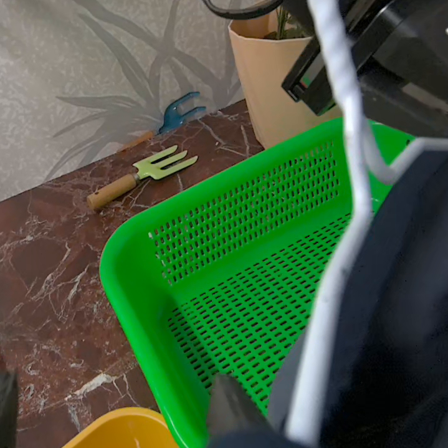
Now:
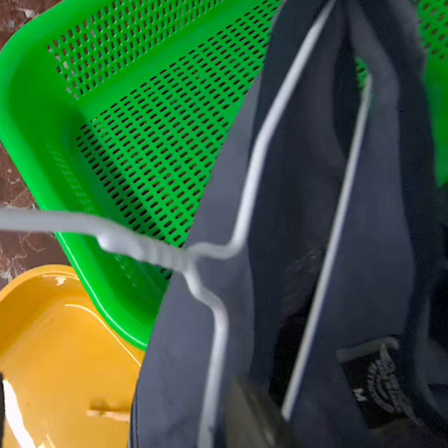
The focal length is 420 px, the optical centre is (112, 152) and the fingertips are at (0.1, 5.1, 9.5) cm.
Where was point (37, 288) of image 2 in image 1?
[120, 443]
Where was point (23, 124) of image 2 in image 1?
[128, 290]
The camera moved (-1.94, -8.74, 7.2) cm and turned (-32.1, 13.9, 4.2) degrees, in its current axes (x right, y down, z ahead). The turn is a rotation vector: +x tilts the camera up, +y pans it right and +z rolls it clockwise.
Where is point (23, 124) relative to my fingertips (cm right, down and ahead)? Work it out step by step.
In image 1: (128, 290)
Lens distortion: small, but non-square pixels can throw off triangulation
Depth by eye ≈ 31.9 cm
Right of the camera = (x − centre x) × depth ÷ focal length = (23 − 112) × 31.9 ÷ 420 = -6.8 cm
Down from the camera = (y − centre y) × depth ÷ focal length = (124 − 152) × 31.9 ÷ 420 = -2.1 cm
Offset = (right, down, depth) − fingertips = (-6.8, -2.1, 31.9) − (0.1, 5.1, 9.5) = (-6.9, -7.2, 22.4) cm
Between the fingers? no
